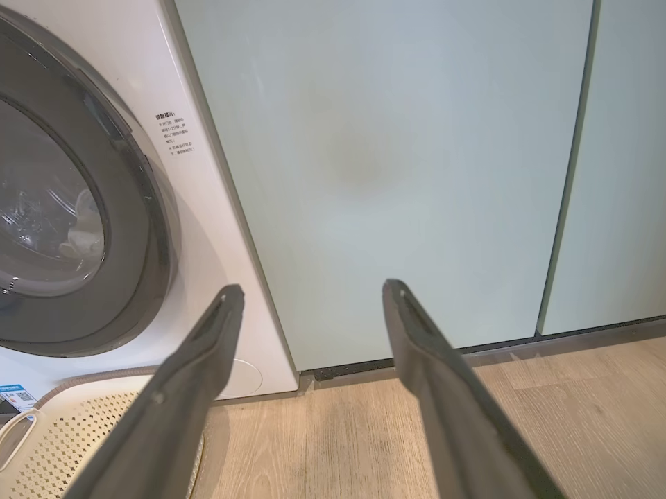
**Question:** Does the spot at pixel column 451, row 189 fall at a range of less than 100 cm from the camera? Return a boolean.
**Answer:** true

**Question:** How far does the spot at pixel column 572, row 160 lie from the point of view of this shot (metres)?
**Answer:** 0.424 m

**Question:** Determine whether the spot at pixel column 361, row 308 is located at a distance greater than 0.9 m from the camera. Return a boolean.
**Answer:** false

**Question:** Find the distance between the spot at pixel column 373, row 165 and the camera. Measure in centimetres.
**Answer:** 40.9 cm

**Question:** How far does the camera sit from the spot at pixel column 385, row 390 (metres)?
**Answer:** 0.633 m

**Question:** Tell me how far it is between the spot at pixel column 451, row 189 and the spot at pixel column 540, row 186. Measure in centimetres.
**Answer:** 11.5 cm

